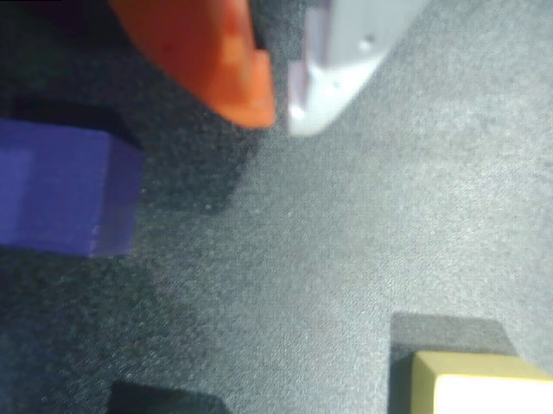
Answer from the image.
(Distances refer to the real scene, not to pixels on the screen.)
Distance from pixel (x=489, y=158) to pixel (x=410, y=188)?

24 millimeters

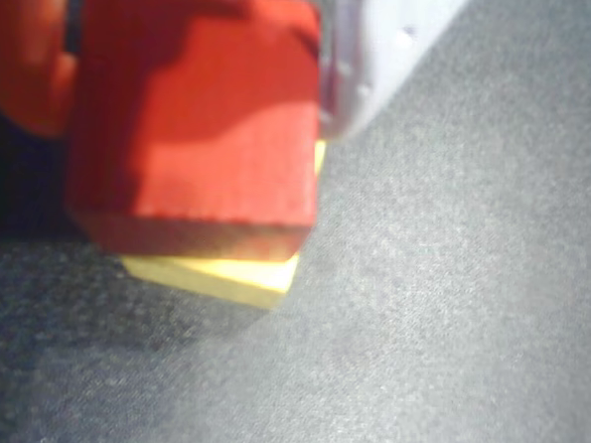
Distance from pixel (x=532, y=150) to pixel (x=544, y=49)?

28 millimeters

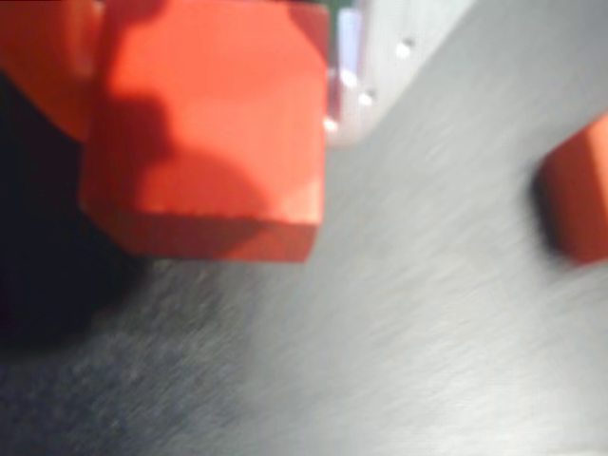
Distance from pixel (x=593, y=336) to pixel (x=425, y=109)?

77 millimeters

